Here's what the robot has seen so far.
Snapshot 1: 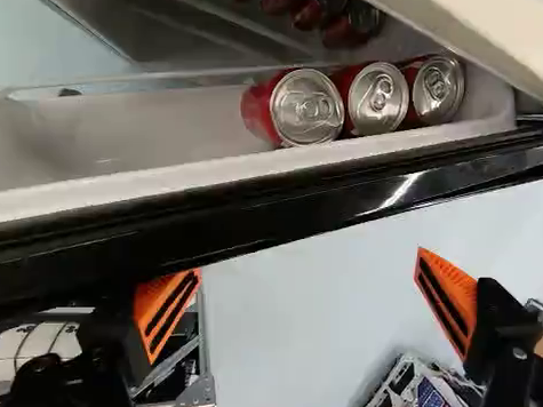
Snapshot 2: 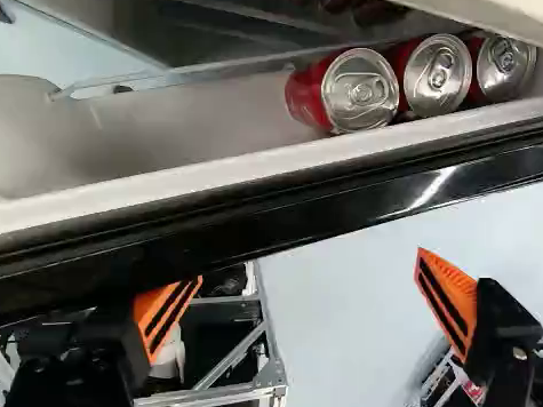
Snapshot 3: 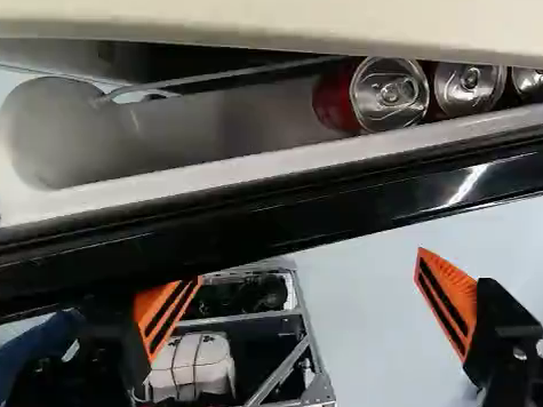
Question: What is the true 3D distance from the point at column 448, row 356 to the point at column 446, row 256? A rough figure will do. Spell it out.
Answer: five hundred eighty millimetres

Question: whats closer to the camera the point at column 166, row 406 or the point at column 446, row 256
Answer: the point at column 166, row 406

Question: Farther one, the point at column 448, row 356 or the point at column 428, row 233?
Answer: the point at column 448, row 356

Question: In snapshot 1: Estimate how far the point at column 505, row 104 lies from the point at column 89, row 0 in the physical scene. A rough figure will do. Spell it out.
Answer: five hundred twenty millimetres

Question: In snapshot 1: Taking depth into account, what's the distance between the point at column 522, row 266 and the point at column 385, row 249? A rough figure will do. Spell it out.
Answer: one thousand one hundred sixty-eight millimetres

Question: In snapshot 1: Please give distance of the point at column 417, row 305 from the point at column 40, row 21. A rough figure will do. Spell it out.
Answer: one thousand seven hundred ninety-five millimetres

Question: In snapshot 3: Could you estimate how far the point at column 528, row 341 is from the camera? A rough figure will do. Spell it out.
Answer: one hundred one millimetres

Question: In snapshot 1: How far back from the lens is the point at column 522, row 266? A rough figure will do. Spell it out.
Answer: one thousand five hundred seventy-eight millimetres

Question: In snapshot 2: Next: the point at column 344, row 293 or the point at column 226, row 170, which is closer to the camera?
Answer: the point at column 226, row 170

